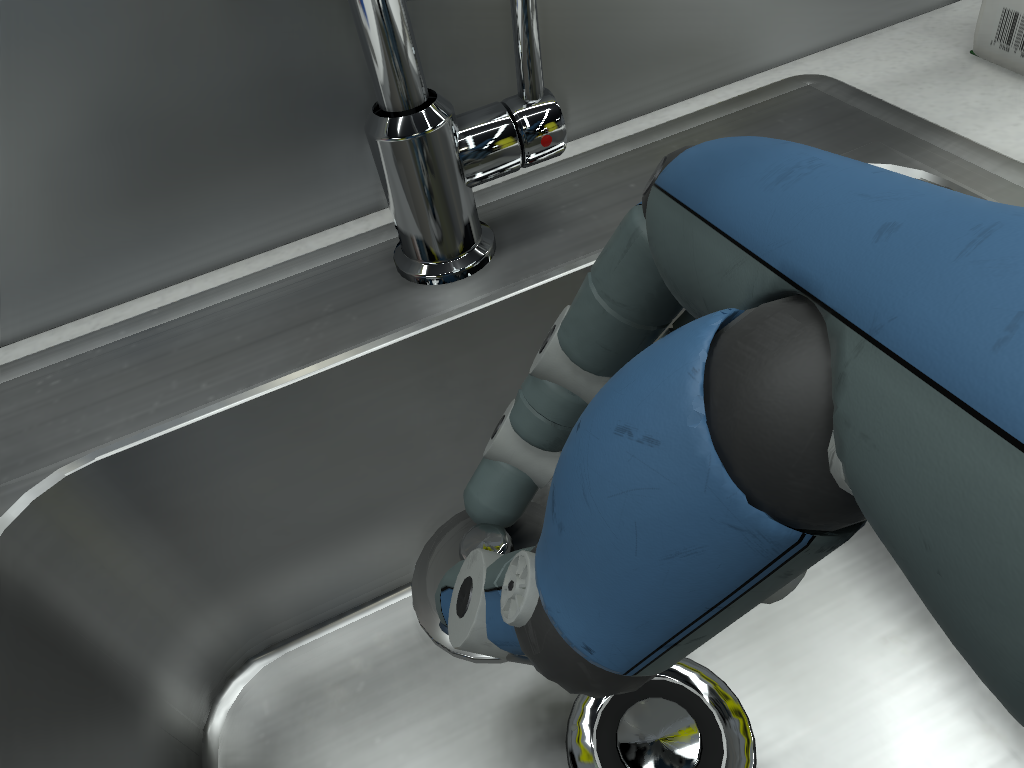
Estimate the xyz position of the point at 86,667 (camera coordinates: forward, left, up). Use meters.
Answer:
(0.331, 0.190, -0.126)

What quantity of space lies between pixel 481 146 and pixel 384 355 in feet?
0.352

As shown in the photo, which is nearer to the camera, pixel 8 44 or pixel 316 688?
pixel 8 44

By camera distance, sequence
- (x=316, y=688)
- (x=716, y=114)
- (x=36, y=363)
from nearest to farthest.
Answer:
(x=36, y=363) < (x=316, y=688) < (x=716, y=114)

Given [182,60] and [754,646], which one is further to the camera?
[754,646]

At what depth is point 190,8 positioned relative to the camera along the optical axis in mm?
339

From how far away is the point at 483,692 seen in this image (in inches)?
15.61

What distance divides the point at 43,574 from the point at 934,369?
353mm

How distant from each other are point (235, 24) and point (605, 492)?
32.5 cm

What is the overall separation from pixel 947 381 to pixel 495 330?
28.9 centimetres

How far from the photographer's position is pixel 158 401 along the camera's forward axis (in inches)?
13.44

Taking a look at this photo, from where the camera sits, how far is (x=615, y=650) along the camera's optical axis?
0.481 ft

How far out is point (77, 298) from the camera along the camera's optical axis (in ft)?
1.310

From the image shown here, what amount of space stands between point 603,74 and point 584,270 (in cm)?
14.8

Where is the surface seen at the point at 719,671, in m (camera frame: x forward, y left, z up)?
(0.384, -0.107, -0.149)

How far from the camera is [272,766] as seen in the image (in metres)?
0.387

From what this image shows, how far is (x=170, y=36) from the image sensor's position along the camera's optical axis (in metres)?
0.343

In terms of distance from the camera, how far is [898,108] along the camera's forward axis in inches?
16.34

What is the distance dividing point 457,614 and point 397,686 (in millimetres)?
218

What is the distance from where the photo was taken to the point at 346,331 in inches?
14.00

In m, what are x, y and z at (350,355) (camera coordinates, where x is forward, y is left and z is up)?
(0.345, 0.075, 0.013)

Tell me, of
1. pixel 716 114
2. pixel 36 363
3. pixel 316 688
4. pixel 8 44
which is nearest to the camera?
pixel 8 44

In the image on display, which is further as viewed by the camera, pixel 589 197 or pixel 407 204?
pixel 589 197
